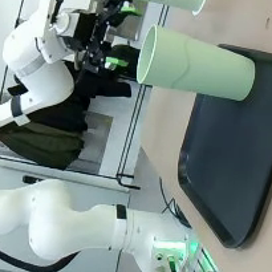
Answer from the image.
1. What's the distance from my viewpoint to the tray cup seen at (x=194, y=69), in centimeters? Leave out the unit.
64.8
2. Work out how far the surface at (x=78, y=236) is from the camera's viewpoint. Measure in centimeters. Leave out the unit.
108.5
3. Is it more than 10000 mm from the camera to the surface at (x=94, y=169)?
no
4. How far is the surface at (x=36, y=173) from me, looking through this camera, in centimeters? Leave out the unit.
454.3
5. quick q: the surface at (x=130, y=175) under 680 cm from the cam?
yes
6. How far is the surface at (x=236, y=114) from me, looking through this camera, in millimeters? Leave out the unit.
711
